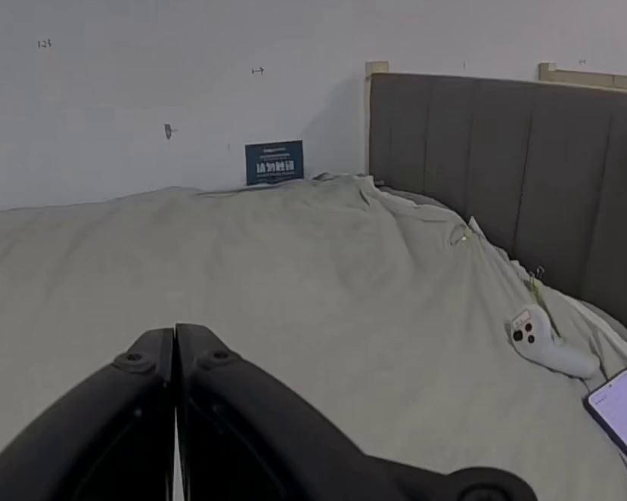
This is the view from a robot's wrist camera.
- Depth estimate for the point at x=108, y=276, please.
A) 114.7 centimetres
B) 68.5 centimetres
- B) 68.5 centimetres
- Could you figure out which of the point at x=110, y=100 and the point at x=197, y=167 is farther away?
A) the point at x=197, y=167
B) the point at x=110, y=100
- A) the point at x=197, y=167
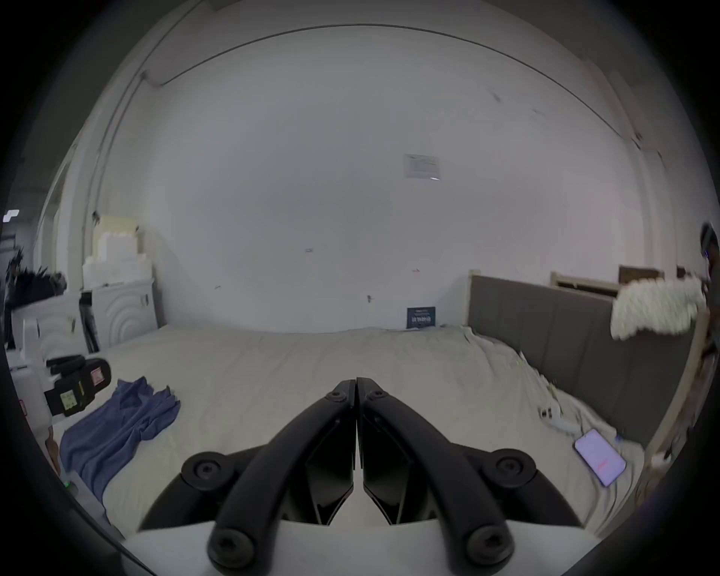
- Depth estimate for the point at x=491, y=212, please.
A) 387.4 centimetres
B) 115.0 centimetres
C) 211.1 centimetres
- B) 115.0 centimetres
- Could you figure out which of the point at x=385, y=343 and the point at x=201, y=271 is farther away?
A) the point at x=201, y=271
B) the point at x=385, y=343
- A) the point at x=201, y=271
